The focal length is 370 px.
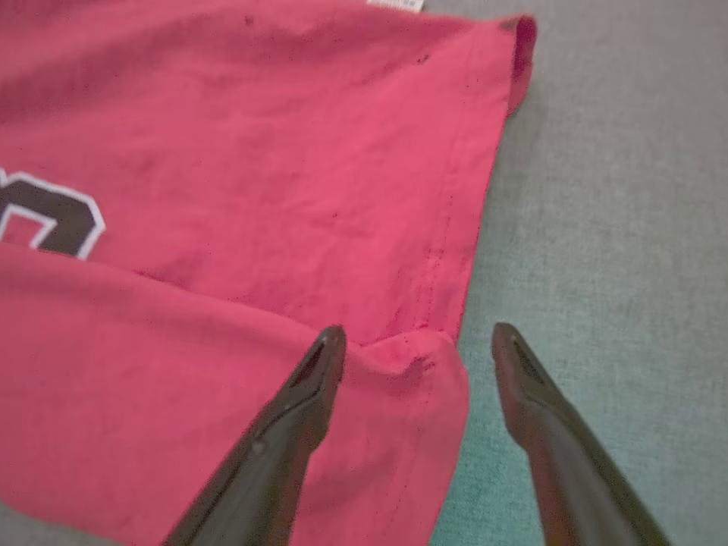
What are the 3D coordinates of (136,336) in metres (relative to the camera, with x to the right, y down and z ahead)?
(-0.080, 0.023, 0.141)

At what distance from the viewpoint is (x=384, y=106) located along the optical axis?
162 millimetres

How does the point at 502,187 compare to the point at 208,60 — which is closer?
the point at 502,187

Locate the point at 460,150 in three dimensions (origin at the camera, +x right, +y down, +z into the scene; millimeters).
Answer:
(37, -46, 143)

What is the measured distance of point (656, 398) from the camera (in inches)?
4.77

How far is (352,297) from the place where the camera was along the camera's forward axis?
0.454 feet

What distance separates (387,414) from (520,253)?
0.267 ft

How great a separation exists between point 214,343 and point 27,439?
0.070 meters

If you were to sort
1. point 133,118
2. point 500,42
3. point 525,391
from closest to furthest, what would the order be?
1. point 525,391
2. point 500,42
3. point 133,118

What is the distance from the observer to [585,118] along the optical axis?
165mm

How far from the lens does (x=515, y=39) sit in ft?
0.530

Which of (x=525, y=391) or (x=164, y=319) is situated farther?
(x=164, y=319)

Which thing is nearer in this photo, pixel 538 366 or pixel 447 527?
pixel 538 366

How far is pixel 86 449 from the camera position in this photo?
0.424 ft

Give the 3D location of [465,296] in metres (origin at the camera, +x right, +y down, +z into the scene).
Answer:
(0.035, 0.008, 0.128)

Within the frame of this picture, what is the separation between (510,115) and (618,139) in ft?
0.164

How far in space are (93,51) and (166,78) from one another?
1.39 inches

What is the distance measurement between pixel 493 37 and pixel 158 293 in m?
0.161

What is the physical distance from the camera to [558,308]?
13.6 cm

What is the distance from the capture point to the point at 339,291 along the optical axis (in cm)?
14.0

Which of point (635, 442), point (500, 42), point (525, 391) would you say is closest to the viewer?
point (525, 391)

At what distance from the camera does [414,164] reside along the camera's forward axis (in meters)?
0.148

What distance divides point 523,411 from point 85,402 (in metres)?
0.143
